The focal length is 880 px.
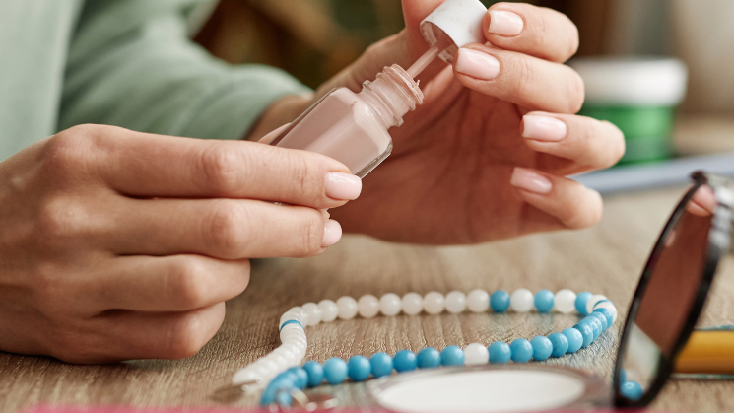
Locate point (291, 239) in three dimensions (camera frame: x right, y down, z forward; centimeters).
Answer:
(-4, 2, 42)

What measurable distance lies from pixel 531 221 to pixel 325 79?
1.57 metres

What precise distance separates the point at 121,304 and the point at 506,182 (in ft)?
0.90

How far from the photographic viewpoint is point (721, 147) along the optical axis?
107cm

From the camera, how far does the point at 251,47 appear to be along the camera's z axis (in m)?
2.09

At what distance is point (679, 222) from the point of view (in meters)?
0.34

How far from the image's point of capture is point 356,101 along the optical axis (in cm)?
46

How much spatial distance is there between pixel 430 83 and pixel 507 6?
10 cm

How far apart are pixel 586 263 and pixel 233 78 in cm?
31

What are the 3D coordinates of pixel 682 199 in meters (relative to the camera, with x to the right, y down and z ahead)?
(0.13, 0.00, 0.36)

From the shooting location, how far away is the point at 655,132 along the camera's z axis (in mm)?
1040

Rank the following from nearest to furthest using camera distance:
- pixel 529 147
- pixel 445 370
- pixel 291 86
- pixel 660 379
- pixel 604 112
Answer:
1. pixel 660 379
2. pixel 445 370
3. pixel 529 147
4. pixel 291 86
5. pixel 604 112

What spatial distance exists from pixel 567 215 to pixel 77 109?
49 cm

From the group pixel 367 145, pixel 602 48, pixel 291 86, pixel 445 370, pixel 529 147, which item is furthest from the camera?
pixel 602 48

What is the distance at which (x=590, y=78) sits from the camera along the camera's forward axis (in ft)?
3.36

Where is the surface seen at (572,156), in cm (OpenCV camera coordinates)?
(13, -3, 53)

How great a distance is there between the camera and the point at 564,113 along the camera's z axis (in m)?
0.52

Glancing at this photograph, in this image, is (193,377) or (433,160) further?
(433,160)

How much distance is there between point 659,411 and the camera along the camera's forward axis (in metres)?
0.35

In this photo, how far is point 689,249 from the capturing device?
0.32 meters

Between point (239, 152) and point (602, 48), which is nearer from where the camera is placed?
point (239, 152)

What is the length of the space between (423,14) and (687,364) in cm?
24
